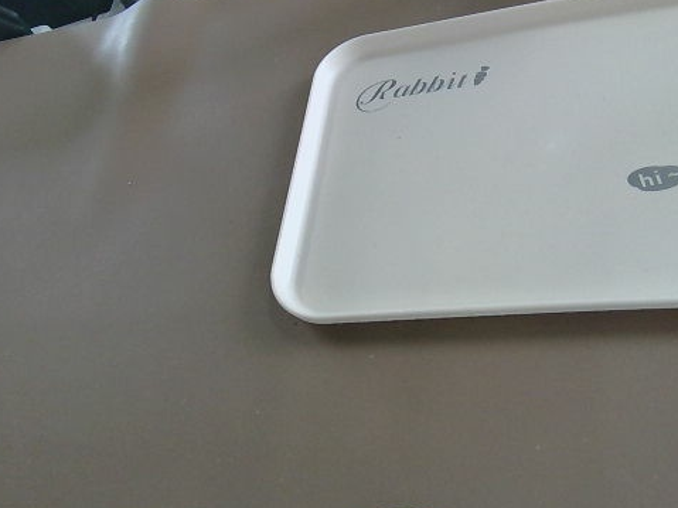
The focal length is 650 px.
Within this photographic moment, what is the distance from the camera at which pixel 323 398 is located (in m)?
0.326

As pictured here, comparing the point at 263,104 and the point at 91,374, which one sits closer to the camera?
the point at 91,374

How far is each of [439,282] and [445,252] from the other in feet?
0.060

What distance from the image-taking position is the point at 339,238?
0.378 metres

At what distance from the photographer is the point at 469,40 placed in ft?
1.414

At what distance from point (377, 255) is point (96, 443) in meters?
0.182

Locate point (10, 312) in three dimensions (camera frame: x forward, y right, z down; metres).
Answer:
(0.439, -0.215, 0.038)

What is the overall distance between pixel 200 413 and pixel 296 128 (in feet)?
0.655

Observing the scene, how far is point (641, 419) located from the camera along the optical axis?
270mm

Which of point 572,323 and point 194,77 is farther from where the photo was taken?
point 194,77

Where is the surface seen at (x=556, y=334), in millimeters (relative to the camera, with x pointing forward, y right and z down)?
(302, 102, 38)

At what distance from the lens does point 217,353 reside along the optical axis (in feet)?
1.192

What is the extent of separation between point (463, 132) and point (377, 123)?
0.059 metres

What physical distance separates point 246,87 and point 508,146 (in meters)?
0.211

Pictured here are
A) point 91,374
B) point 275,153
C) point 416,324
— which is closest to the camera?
point 416,324

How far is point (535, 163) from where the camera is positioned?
36.0cm

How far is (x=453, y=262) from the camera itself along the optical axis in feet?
1.124

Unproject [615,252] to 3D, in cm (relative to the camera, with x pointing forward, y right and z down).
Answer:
(31.4, 13.5, -0.1)

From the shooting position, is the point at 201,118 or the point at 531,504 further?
the point at 201,118

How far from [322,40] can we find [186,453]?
1.011 feet

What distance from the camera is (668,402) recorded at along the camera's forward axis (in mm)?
270

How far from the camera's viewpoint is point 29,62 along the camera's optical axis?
0.619 meters

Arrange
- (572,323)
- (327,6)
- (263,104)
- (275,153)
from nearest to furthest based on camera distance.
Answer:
(572,323), (275,153), (263,104), (327,6)
